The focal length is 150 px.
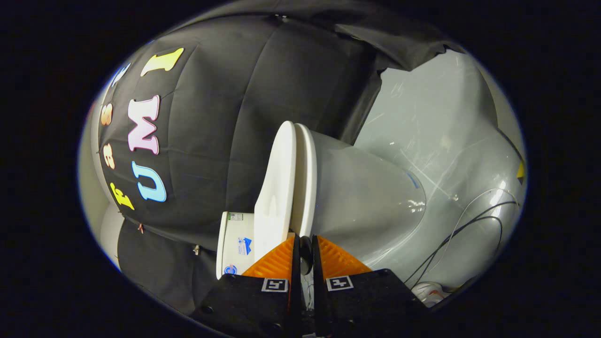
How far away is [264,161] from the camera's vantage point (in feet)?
2.500

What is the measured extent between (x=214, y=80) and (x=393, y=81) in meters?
0.874

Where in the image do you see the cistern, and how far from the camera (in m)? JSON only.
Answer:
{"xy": [234, 244], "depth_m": 0.443}

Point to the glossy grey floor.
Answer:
[436,122]

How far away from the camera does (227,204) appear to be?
869mm

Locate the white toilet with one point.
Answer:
(370, 202)

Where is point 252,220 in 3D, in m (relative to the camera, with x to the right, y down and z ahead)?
(-0.208, 0.210, 0.575)

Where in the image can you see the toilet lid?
(277, 183)

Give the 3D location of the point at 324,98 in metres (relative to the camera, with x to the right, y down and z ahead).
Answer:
(0.094, -0.412, 0.638)

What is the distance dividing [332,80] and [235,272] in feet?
3.106

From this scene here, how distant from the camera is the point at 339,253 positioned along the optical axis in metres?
0.104

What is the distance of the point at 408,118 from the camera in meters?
0.511

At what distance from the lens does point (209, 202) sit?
82.4 centimetres

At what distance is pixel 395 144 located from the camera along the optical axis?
0.576m

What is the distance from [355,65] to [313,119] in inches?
16.47

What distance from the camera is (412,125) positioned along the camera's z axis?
19.43 inches

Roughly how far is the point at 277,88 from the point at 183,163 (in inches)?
25.65

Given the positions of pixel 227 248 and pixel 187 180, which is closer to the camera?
pixel 227 248

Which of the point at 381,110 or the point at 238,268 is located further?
the point at 381,110

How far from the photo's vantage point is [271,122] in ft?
2.136

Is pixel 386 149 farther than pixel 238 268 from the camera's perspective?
Yes
